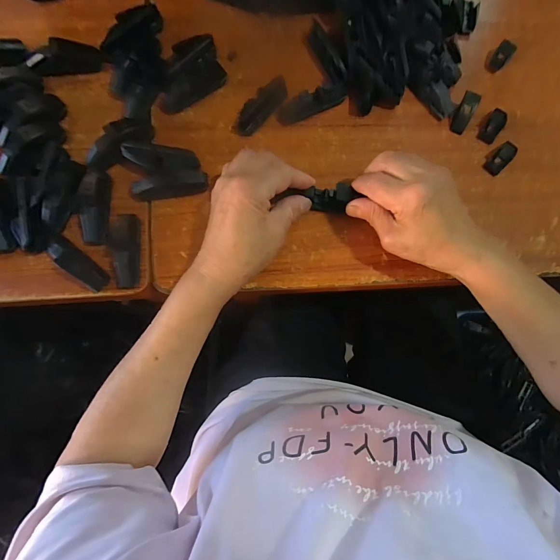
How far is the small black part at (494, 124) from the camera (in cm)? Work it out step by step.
Edges: (503, 110), (480, 140)
Actual span ~ 4.2 cm
Span in the image = sqrt((503 - 480)**2 + (140 - 110)**2) = 38 px
Focal length ~ 320 px
Distance = focal length * actual span / span in the image = 320 * 4.2 / 38 = 35.4 cm
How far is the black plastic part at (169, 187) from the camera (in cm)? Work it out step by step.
Edges: (130, 191), (208, 181)
Actual span ~ 7.9 cm
Span in the image = sqrt((208 - 130)**2 + (191 - 181)**2) = 79 px
Distance = focal length * actual span / span in the image = 320 * 7.9 / 79 = 32.0 cm
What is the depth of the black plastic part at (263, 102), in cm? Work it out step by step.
Edges: (284, 80), (234, 133)
Actual span ~ 7.8 cm
Span in the image = sqrt((284 - 234)**2 + (133 - 80)**2) = 73 px
Distance = focal length * actual span / span in the image = 320 * 7.8 / 73 = 34.2 cm
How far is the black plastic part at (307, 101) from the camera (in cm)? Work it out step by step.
Edges: (276, 117), (346, 87)
Actual span ~ 8.1 cm
Span in the image = sqrt((346 - 276)**2 + (117 - 87)**2) = 76 px
Distance = focal length * actual span / span in the image = 320 * 8.1 / 76 = 34.1 cm
